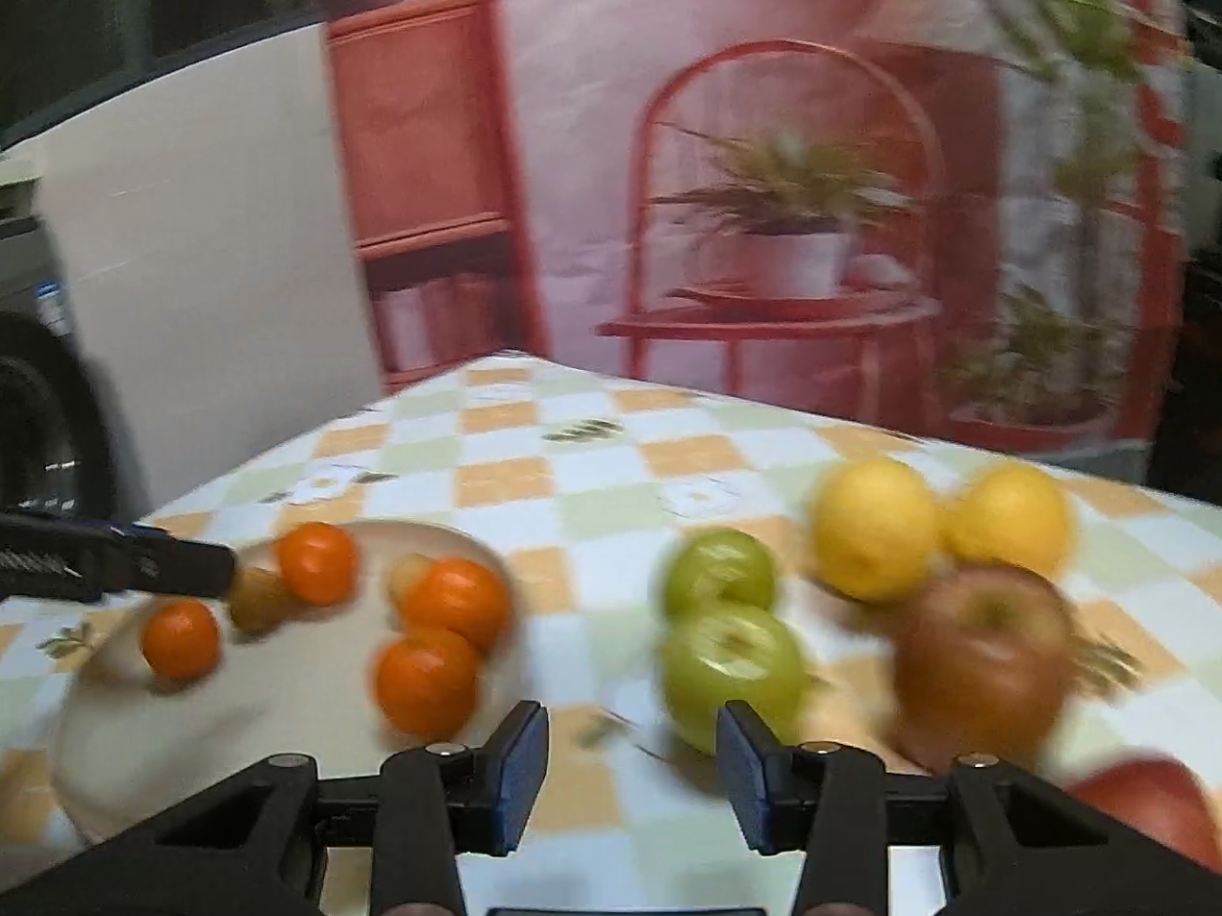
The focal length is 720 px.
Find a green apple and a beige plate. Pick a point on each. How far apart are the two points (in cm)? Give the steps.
Green apple: pixel (719, 654), depth: about 20.4 cm
Beige plate: pixel (132, 749), depth: about 22.4 cm
Gap in the image plane: about 22.6 cm
Depth gap = 22.4 - 20.4 = 2.0 cm
Distance = sqrt(gap in the image plane^2 + depth gap^2) = sqrt(22.6^2 + 2.0^2) = 22.7 cm
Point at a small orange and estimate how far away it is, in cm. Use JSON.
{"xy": [426, 676], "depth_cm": 21.8}
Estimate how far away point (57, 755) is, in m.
0.192
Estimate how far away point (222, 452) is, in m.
1.168
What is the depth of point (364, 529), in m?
0.319
